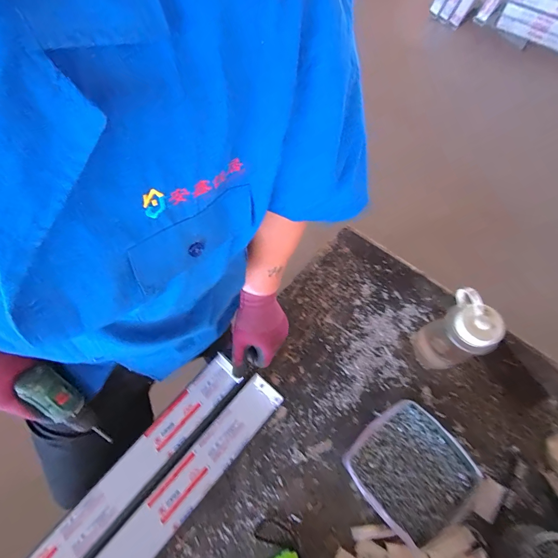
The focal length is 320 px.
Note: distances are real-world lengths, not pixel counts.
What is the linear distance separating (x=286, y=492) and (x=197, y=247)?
52.8cm

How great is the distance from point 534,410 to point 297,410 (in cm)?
49.1

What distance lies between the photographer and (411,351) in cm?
70.0

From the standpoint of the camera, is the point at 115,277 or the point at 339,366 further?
the point at 339,366

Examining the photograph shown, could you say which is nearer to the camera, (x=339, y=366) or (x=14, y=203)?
(x=14, y=203)

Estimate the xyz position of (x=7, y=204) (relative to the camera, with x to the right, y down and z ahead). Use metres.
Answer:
(-0.136, -0.037, 0.160)

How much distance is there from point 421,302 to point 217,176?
0.645 metres

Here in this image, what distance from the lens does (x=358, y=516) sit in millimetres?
576

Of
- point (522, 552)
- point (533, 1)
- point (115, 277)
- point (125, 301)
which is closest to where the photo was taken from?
point (115, 277)

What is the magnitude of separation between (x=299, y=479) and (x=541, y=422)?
507mm

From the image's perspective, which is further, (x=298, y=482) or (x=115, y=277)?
(x=298, y=482)

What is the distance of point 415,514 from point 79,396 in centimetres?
61.2

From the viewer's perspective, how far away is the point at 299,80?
221 millimetres

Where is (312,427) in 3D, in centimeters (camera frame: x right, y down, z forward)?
(6.7, 29.7, 63.8)

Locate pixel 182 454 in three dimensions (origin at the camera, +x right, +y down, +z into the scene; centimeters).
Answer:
(-17.8, 32.4, 58.9)

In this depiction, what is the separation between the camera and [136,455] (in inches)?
23.31

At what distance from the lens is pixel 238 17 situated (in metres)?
0.182

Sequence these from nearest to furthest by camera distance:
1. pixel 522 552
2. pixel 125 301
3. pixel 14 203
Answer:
pixel 14 203 → pixel 125 301 → pixel 522 552

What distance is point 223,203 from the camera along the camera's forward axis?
0.913 feet

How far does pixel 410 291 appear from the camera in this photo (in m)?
0.763

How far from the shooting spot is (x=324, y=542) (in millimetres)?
560

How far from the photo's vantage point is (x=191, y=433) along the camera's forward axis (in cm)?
60.6

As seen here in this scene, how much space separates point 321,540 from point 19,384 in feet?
1.812
